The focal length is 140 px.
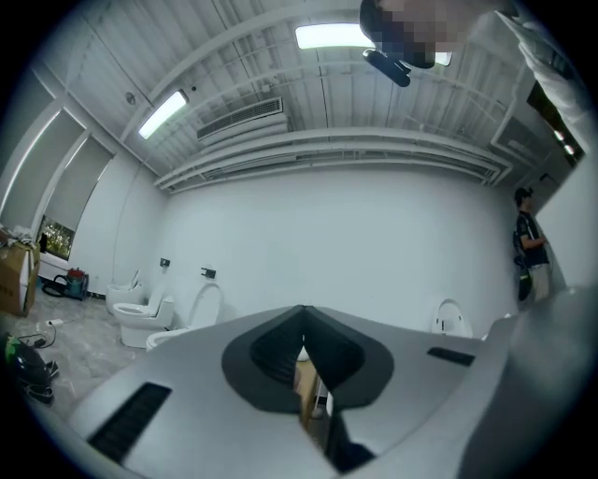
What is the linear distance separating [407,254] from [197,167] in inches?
119.30

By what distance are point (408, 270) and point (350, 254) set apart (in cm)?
55.0

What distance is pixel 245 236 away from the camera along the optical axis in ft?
5.051

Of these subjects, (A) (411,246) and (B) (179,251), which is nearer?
(A) (411,246)

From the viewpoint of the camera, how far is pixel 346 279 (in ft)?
3.808

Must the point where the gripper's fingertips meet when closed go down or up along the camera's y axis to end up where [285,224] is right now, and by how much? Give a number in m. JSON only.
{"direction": "up", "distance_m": 0.202}

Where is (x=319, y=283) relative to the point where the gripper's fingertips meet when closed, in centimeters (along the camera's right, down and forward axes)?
(15.0, 34.9, 108.7)

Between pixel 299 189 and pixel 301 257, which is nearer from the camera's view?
pixel 301 257

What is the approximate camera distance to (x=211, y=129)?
131.4 cm

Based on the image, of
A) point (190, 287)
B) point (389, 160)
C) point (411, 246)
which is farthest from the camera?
point (190, 287)

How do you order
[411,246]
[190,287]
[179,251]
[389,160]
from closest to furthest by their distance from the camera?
[411,246] < [389,160] < [190,287] < [179,251]

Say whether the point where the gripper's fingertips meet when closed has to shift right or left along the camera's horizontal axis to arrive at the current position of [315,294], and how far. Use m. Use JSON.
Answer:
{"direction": "right", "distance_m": 0.116}

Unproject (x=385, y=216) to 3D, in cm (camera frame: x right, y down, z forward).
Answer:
(83.2, -21.2, 126.5)

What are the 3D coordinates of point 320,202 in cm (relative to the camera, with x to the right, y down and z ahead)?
(20.2, -38.0, 147.4)

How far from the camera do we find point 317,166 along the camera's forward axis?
1.577 meters

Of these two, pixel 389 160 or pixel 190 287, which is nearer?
pixel 389 160

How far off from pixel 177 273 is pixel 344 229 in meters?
2.295

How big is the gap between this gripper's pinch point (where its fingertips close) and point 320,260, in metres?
1.177

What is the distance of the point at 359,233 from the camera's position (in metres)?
1.270

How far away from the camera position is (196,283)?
58.40 inches

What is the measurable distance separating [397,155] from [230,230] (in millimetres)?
2228

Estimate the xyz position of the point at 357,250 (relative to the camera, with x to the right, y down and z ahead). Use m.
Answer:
(0.509, 0.110, 1.222)

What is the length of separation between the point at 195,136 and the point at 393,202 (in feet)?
9.246

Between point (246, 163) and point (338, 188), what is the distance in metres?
1.321

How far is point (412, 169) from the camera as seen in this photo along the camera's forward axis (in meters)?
1.370

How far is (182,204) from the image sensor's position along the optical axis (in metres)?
2.129

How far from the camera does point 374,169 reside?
147.6 centimetres
